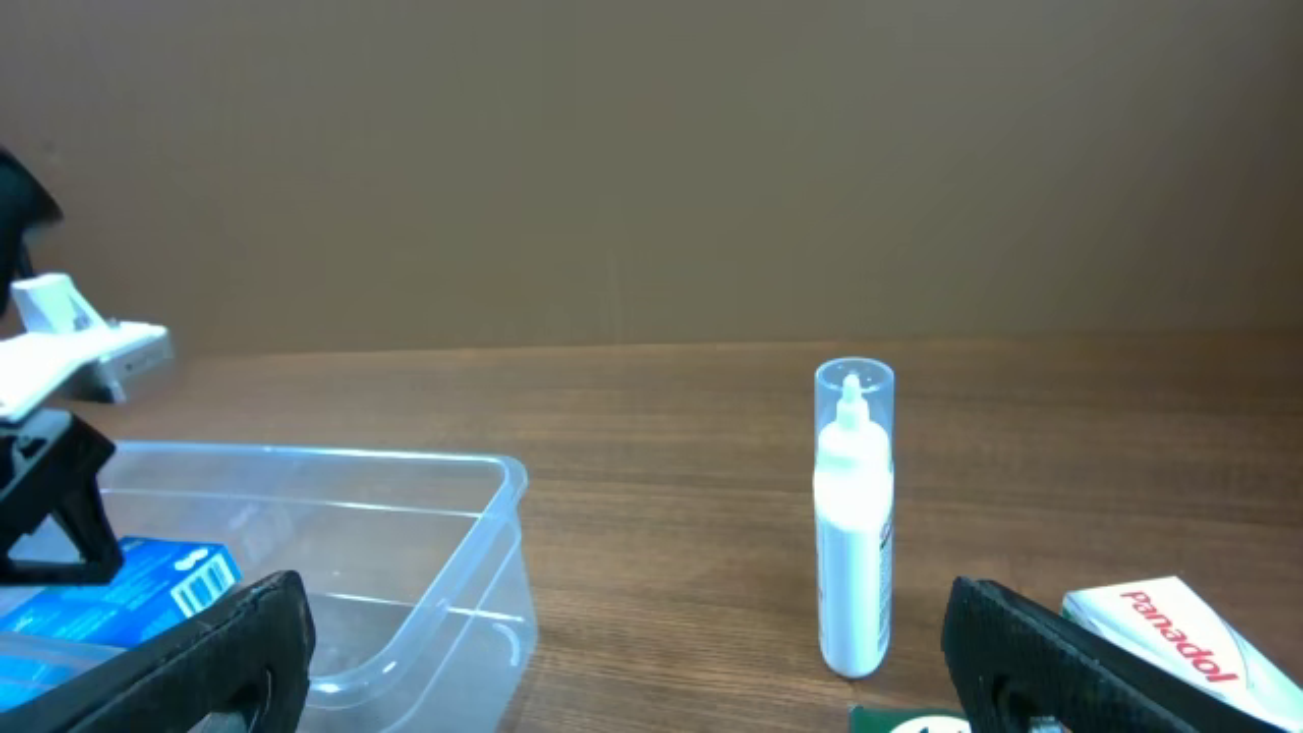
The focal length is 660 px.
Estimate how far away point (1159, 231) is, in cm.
51.8
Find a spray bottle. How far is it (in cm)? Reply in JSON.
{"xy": [852, 379], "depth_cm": 24.9}
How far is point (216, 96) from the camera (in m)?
0.656
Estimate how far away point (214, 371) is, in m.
0.761
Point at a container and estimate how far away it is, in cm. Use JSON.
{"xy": [391, 526], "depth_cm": 34.7}
